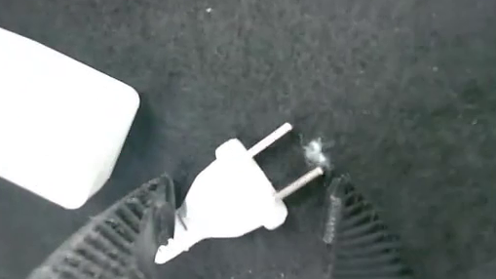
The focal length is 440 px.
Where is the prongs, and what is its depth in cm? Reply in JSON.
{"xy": [271, 140], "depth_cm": 11.6}
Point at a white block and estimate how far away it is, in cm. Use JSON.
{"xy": [19, 125], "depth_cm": 10.0}
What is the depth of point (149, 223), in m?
0.108
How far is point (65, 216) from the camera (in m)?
0.128
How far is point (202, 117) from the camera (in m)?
0.117
